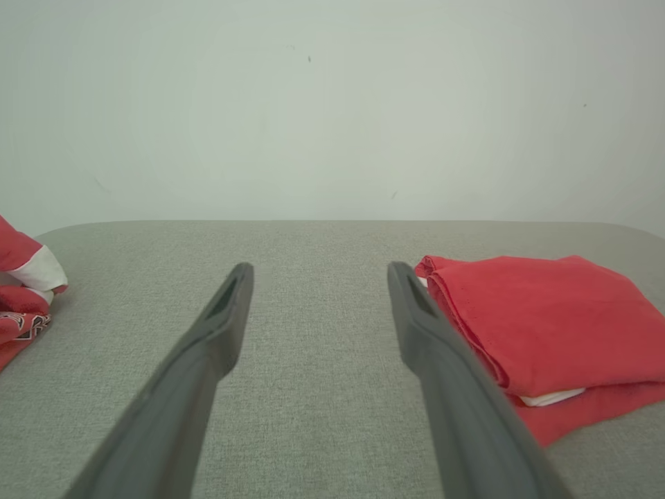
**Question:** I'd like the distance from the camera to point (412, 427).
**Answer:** Depth: 0.224 meters.

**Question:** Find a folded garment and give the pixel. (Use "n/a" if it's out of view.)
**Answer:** (558, 326)

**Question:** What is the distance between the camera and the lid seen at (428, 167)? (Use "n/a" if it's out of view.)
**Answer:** n/a

